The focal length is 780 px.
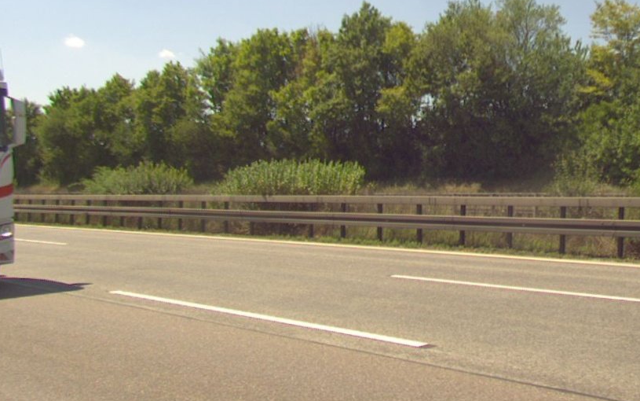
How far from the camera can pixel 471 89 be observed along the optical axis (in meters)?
44.8

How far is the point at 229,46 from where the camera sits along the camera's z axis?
7391 centimetres

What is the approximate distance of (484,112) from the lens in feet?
159

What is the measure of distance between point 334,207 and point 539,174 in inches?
1037

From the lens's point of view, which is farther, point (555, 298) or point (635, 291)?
point (635, 291)

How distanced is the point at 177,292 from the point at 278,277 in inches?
81.4

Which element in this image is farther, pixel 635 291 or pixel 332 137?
pixel 332 137

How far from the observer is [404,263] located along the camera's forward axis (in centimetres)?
1463

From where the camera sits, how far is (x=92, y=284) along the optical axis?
12730 millimetres

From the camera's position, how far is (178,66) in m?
77.0

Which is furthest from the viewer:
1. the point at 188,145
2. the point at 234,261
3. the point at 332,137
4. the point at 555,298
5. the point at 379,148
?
the point at 188,145

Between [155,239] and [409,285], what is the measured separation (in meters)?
14.0

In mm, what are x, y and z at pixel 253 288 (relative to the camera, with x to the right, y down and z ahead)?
(-928, 1229, 11709)

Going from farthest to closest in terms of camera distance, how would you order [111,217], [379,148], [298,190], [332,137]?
[332,137] > [379,148] > [111,217] > [298,190]

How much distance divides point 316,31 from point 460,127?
18.4 meters

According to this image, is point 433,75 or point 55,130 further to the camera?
point 55,130

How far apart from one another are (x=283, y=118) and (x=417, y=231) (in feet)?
143

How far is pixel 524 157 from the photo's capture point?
1776 inches

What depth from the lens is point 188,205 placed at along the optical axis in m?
27.1

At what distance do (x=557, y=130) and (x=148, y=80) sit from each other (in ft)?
151

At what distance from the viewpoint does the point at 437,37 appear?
47.3 meters

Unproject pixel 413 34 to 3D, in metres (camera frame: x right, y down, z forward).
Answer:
(6.60, -11.29, 54.52)

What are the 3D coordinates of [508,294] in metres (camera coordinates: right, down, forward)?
(2.48, 1.21, 10.12)
